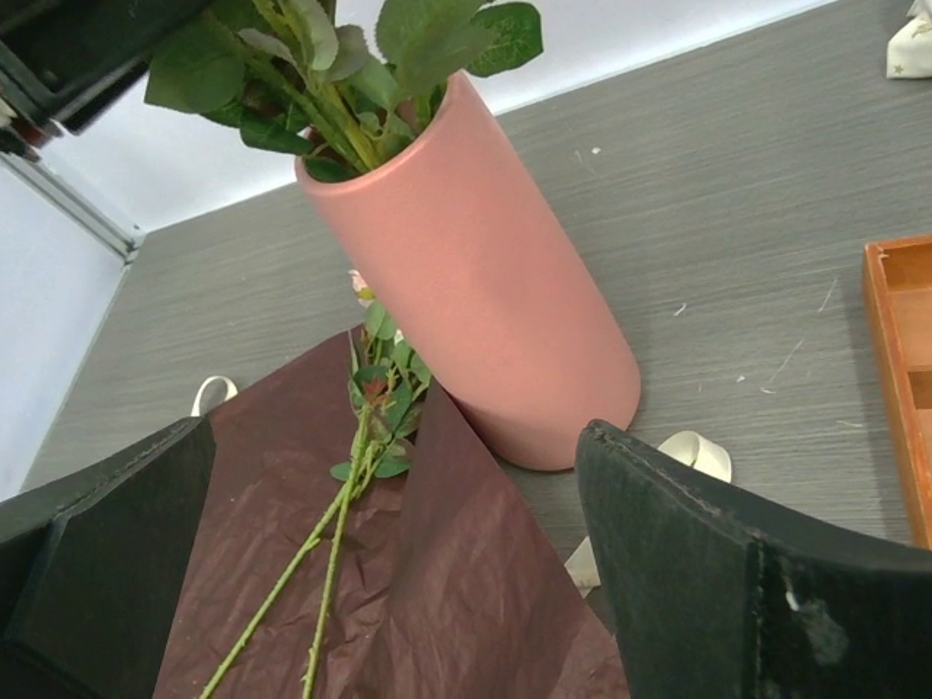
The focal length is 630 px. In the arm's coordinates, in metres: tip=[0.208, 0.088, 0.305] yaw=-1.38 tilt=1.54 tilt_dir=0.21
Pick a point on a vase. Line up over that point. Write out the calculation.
Vase: pixel (446, 226)
Spot straight below the gripper: (591, 614)
Offset right in the picture ≈ -0.006 m
Offset up in the picture ≈ 0.136 m
Picture right, in the arm's axes = (cos(yaw), sin(yaw)) = (cos(-1.38), sin(-1.38)) = (0.190, -0.982)
Picture up, in the arm's axes = (-sin(yaw), cos(yaw)) = (0.982, 0.190)
Move = offset right · picture right + offset up · picture up = -0.006 · (0.190, -0.982) + 0.136 · (0.982, 0.190) = (0.132, 0.032) m
New position = tip + move = (0.208, 0.088) + (0.132, 0.032) = (0.340, 0.120) m
Length of the move = √(0.132² + 0.032²) = 0.136 m
Lined up before the move (within 0.02 m)? 0.136 ≥ 0.02, so no
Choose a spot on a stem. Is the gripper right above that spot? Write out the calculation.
Stem: pixel (342, 495)
Spot straight below the gripper: (591, 614)
Offset right in the picture ≈ -0.209 m
Offset up in the picture ≈ 0.148 m
Picture right, in the arm's axes = (cos(yaw), sin(yaw)) = (cos(-1.38), sin(-1.38)) = (0.190, -0.982)
Picture up, in the arm's axes = (-sin(yaw), cos(yaw)) = (0.982, 0.190)
Move = offset right · picture right + offset up · picture up = -0.209 · (0.190, -0.982) + 0.148 · (0.982, 0.190) = (0.106, 0.233) m
New position = tip + move = (0.208, 0.088) + (0.106, 0.233) = (0.314, 0.321) m
Length of the move = √(0.106² + 0.233²) = 0.256 m
Lined up (within 0.02 m)? 0.256 ≥ 0.02, so no
